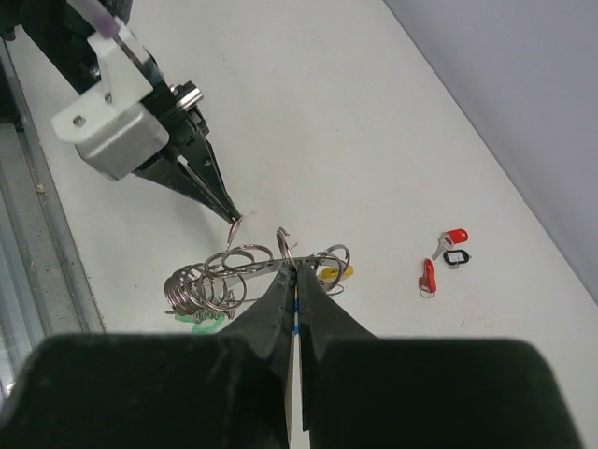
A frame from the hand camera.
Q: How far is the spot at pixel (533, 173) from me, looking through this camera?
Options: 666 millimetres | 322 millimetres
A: 666 millimetres
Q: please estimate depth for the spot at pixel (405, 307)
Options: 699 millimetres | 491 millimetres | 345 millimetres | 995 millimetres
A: 491 millimetres
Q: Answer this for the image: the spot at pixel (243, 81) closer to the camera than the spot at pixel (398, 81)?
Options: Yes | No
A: Yes
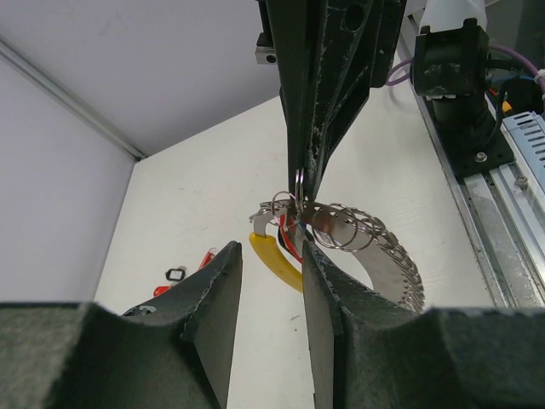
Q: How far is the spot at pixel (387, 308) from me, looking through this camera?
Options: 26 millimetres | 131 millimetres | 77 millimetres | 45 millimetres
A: 77 millimetres
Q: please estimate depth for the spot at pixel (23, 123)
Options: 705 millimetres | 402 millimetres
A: 705 millimetres
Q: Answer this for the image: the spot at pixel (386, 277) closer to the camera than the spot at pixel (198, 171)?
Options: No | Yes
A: Yes
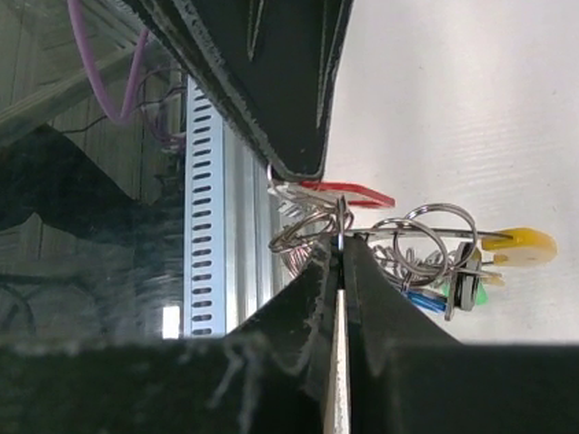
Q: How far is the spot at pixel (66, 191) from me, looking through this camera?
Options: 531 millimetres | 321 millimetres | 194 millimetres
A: 531 millimetres
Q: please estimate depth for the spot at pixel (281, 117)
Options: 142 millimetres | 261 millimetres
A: 142 millimetres
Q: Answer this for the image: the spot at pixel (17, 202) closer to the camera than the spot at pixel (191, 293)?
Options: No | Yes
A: No
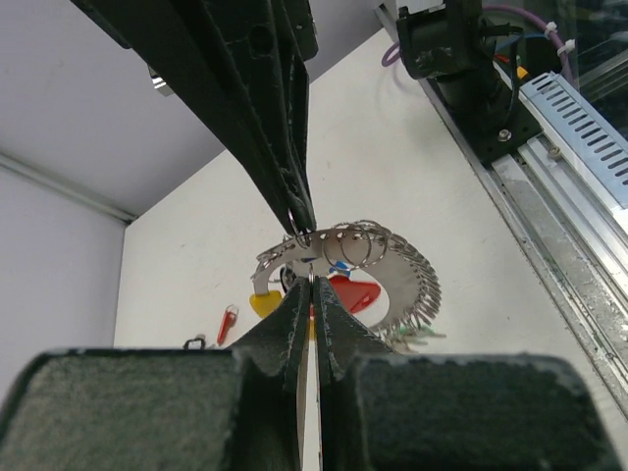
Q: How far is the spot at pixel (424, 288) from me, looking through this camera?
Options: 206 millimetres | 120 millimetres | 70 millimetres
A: 206 millimetres
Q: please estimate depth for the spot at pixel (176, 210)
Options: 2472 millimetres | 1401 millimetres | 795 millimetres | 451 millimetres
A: 795 millimetres
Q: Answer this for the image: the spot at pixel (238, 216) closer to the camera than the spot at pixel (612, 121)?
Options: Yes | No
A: No
